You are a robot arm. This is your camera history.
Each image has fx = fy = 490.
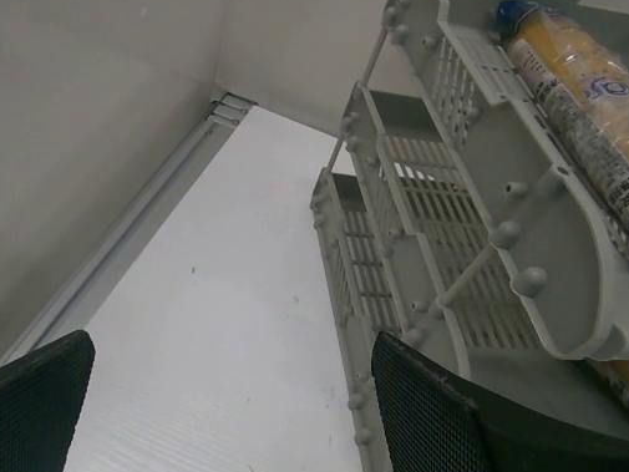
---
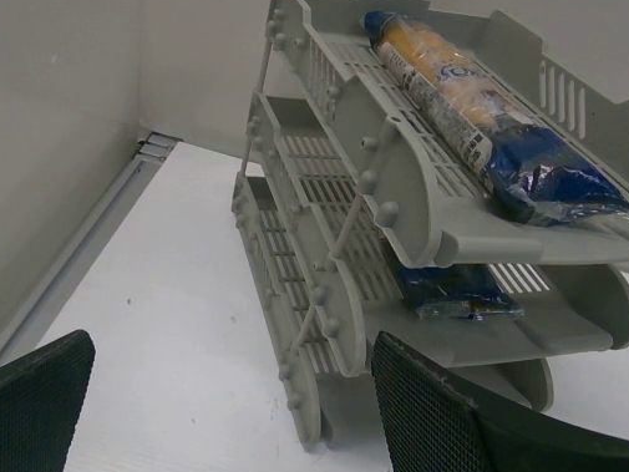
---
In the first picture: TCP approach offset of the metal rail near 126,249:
25 cm
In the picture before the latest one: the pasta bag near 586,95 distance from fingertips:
18 cm
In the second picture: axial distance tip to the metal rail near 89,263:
26 cm
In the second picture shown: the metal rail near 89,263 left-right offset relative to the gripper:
left 16 cm
